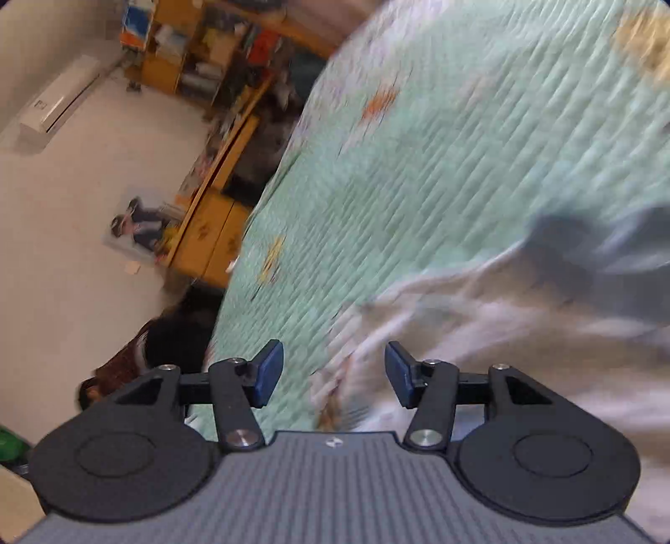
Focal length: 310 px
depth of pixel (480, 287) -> 0.160m
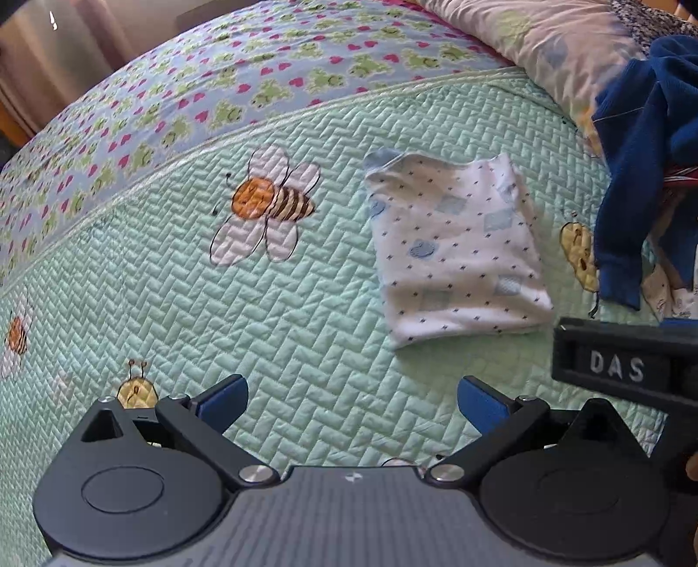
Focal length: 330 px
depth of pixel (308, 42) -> 0.546m
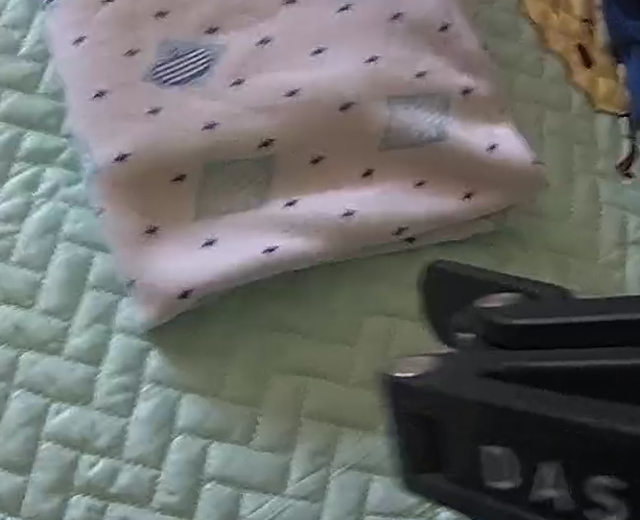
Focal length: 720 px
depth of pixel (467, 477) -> 0.088m
